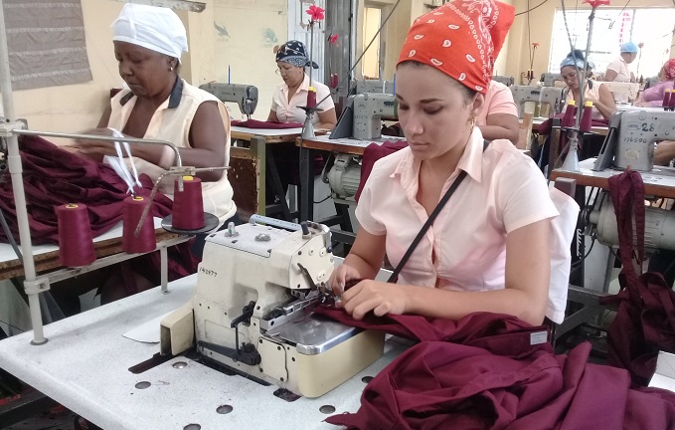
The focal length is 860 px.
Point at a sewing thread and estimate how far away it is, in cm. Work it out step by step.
Location: (75, 236)
Edge pixels: (71, 203), (79, 266)
Size in pixels = sqrt((79 - 71)^2 + (266 - 203)^2) = 64 px
Actual size ≈ 11.7 cm
Distance from the camera = focal length * actual size / size in pixels = 860 * 11.7 / 64 = 157.2 cm
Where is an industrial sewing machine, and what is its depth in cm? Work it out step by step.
Location: (269, 311)
Edge pixels: (200, 269), (367, 364)
Size in pixels = sqrt((367 - 200)^2 + (364 - 269)^2) = 192 px
Actual size ≈ 30.9 cm
Distance from the camera = focal length * actual size / size in pixels = 860 * 30.9 / 192 = 138.4 cm
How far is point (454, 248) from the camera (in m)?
1.529
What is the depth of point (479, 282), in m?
1.547
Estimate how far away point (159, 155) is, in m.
2.207
